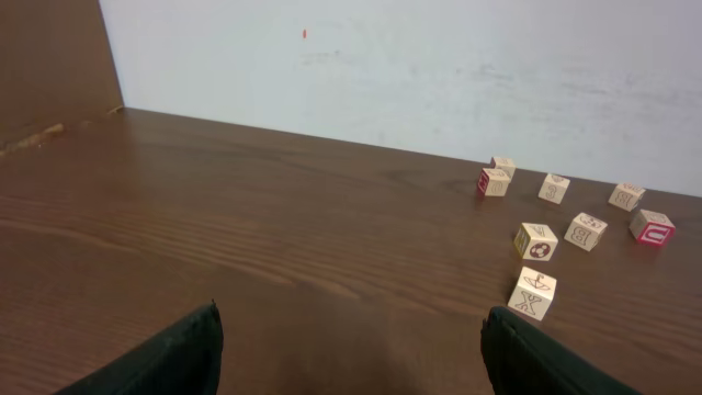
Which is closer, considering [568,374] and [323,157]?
[568,374]

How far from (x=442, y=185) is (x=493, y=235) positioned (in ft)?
0.387

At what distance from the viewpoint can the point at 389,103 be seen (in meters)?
0.574

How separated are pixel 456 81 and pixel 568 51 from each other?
0.502ft

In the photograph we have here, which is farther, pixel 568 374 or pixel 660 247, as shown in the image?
pixel 660 247

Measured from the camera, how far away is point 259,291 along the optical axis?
319 millimetres

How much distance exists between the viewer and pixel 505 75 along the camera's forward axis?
52.1 centimetres

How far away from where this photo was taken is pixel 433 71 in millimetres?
537

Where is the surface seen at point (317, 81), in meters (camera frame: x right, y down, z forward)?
(-0.059, -0.190, 0.579)

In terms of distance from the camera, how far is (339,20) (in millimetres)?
526

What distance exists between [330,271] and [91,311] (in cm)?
20.1

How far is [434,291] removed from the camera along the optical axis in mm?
337

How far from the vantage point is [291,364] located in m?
0.262

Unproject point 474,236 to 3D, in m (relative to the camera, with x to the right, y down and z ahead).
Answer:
(0.142, 0.045, 0.419)

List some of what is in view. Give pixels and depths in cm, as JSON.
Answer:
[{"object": "pale wall", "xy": [440, 66], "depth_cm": 53.1}, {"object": "brown panel", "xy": [55, 55], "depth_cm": 52.5}]

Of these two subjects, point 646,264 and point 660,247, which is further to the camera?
point 660,247

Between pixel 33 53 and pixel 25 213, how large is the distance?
0.866 feet

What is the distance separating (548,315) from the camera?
32.4 cm
